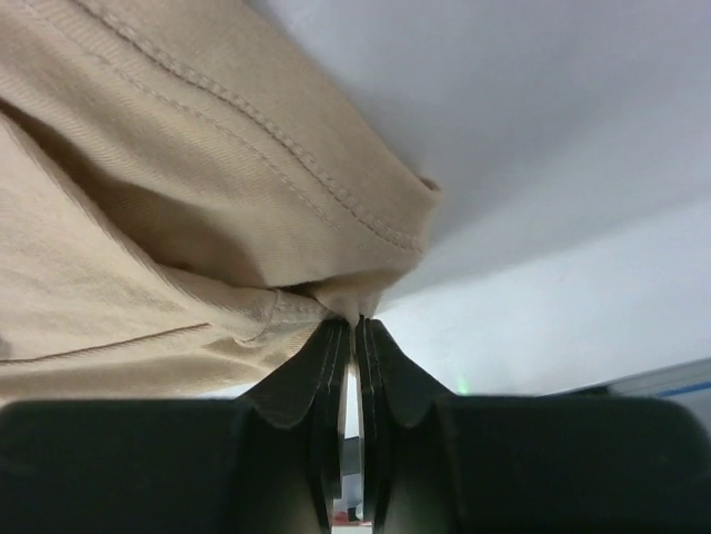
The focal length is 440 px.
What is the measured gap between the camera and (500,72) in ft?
0.281

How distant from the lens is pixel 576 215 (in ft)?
0.411

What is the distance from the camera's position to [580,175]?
4.39 inches

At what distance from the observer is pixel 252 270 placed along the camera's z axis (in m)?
0.122

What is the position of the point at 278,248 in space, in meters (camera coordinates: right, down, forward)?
(-0.021, -0.006, 0.116)

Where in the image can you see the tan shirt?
[167, 189]

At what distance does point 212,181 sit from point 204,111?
1.6 centimetres

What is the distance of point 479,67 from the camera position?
8.4 centimetres

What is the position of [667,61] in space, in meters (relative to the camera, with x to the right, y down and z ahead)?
(0.062, -0.042, 0.087)

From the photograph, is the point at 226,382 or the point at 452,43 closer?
the point at 452,43

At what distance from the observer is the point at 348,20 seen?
0.076 meters

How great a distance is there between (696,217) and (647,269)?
0.093 ft

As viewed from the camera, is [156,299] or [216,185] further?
[156,299]

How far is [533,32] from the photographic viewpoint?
0.260 ft

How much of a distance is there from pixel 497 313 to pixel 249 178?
0.118m

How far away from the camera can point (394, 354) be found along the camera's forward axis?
10.5 cm

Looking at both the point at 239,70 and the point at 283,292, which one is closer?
the point at 239,70

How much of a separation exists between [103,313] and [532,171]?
0.131 m
